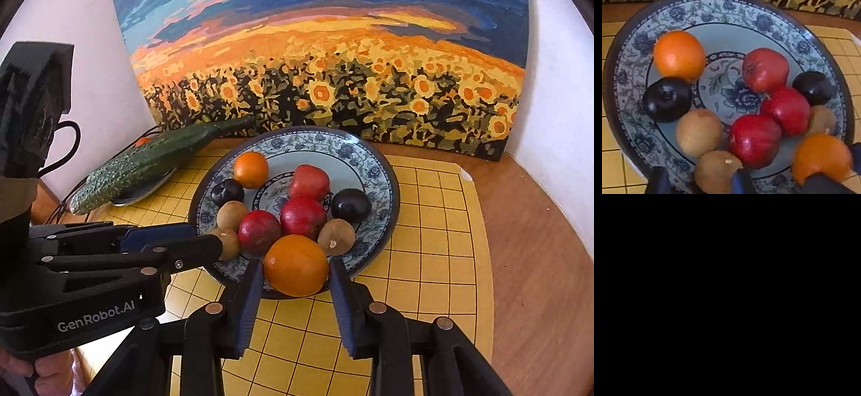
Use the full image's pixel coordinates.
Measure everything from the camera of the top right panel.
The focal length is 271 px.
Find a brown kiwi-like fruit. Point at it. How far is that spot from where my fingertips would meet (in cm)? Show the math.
Where the fingertips would meet: pixel (697, 176), depth ≈ 13.1 cm
Brown kiwi-like fruit: pixel (717, 172), depth ≈ 13.0 cm
Forward = object depth − fingertip depth = 13.0 − 13.1 = -0.1 cm
Right of the fingertips ≈ 1.0 cm
Down from the fingertips ≈ -0.2 cm
Distance = √(forward² + right² + down²) = √((-0.1)² + 1.0² + (-0.2)²) = 1.0 cm
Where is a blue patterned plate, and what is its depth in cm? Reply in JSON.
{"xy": [631, 70], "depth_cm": 16.9}
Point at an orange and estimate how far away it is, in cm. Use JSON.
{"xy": [822, 158], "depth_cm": 12.7}
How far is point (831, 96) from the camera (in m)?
0.177
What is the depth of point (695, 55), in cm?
15.9
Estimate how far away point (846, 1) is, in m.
0.255
